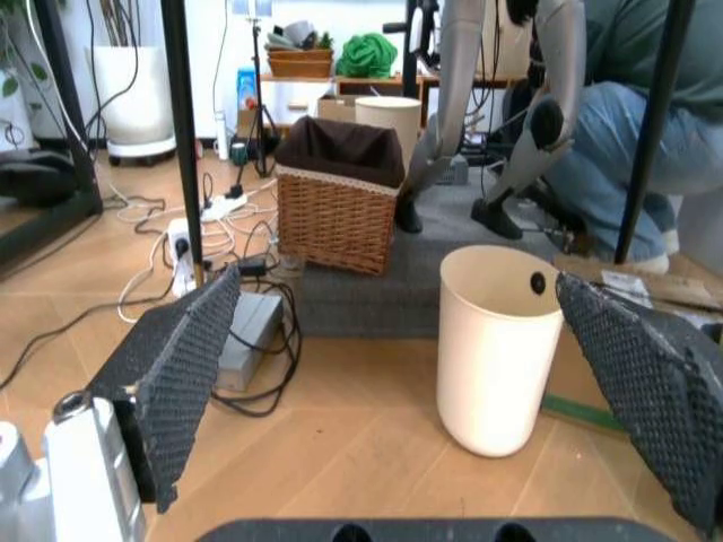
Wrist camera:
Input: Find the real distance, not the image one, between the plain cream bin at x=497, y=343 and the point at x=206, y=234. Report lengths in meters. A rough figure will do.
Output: Just about 1.25m.
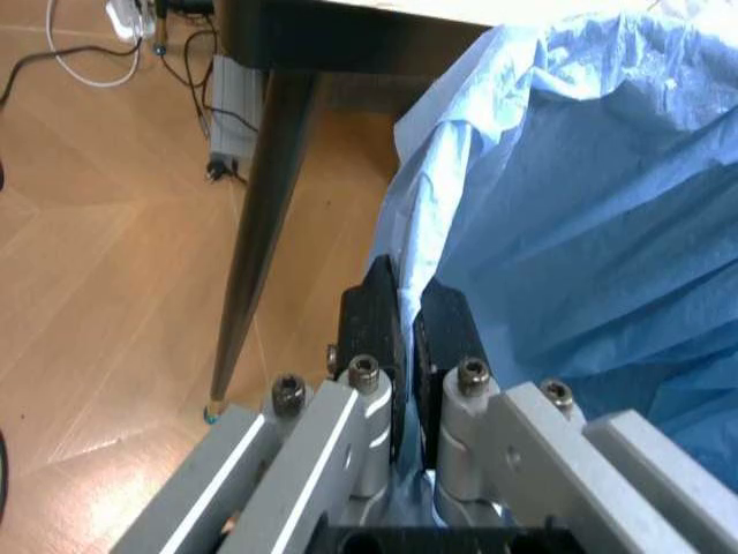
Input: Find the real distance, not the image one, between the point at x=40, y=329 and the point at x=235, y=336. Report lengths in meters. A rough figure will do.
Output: Just about 0.48m.
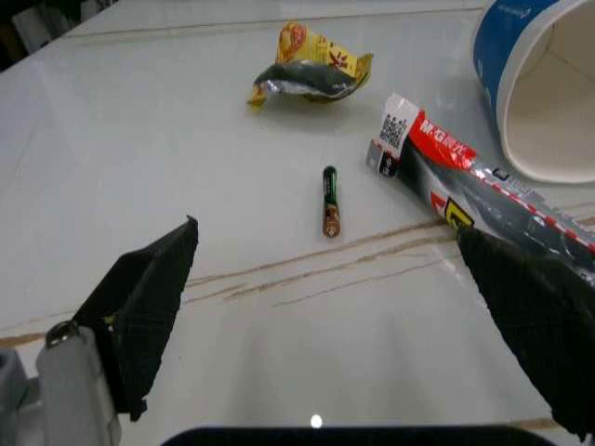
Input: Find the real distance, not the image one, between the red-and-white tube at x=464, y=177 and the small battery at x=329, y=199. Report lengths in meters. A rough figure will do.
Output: Just about 0.08m.
